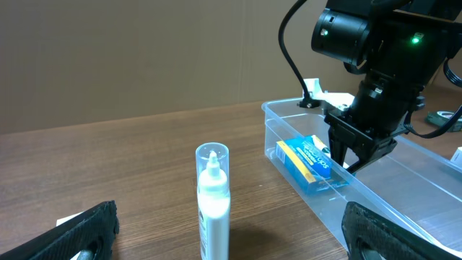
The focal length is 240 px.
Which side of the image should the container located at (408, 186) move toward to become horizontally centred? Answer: left
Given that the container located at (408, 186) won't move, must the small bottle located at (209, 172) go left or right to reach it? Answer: right
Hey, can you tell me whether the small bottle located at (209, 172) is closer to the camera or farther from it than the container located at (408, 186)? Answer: closer
